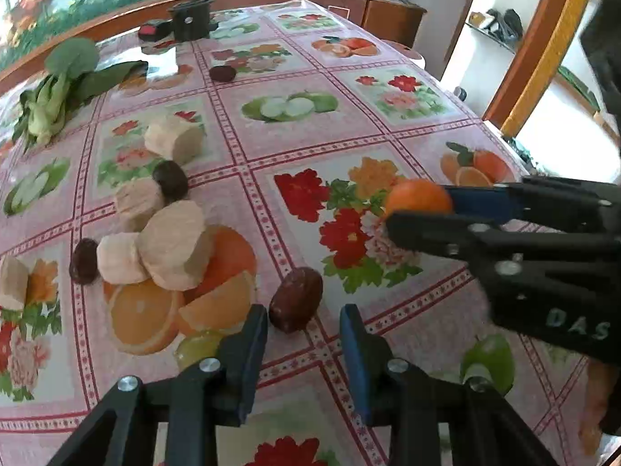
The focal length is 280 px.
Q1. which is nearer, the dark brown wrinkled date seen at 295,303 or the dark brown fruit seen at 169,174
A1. The dark brown wrinkled date is nearer the lens.

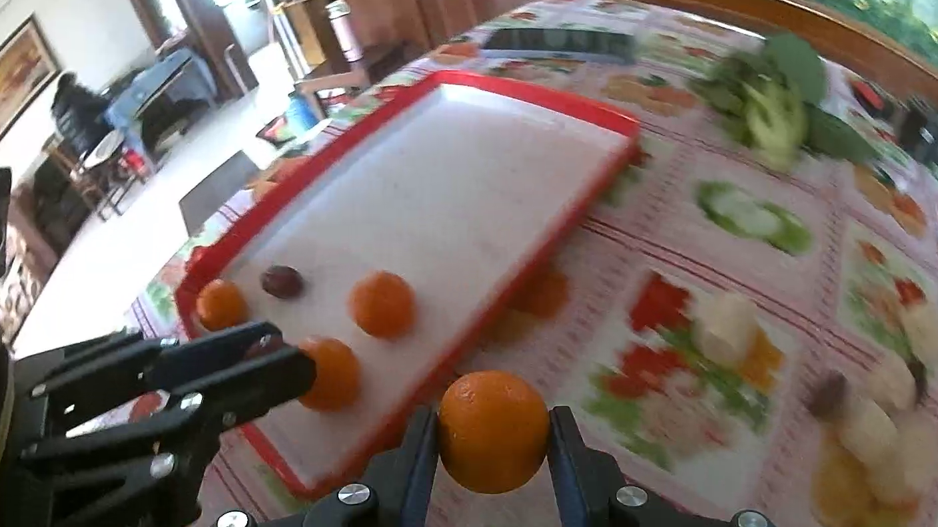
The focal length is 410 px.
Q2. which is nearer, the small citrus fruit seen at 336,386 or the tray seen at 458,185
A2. The small citrus fruit is nearer the lens.

